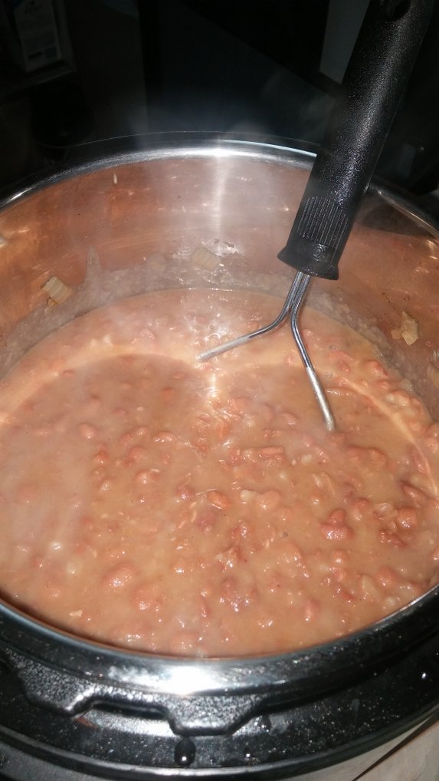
distance from the spot at column 123, row 97 to the masher metal shaft seen at column 280, row 318: 20 centimeters
measured distance the spot at column 127, row 558 to the spot at column 373, row 333: 17 centimeters
measured depth of the masher metal shaft seen at column 280, row 318: 42 centimeters
the spot at column 421, row 559 camera distance: 39 centimeters
the spot at column 127, row 558 depth: 38 centimeters
viewer distance to the spot at column 373, row 333: 47 centimeters
the spot at column 123, row 97 camera depth: 55 centimeters
